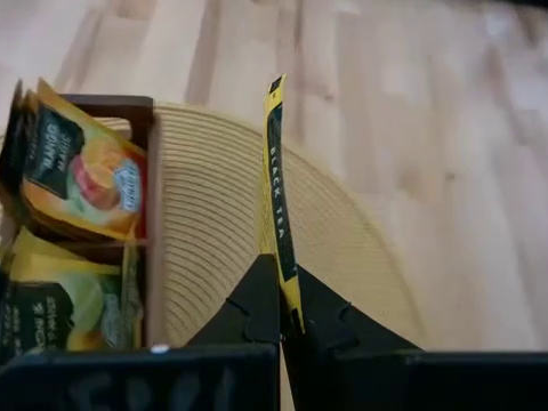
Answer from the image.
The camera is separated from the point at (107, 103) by 7.8 inches.
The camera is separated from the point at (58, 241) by 6.3 inches.
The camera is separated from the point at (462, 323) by 10.1 inches.
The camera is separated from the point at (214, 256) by 9.4 inches.
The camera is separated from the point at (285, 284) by 3.4 inches.
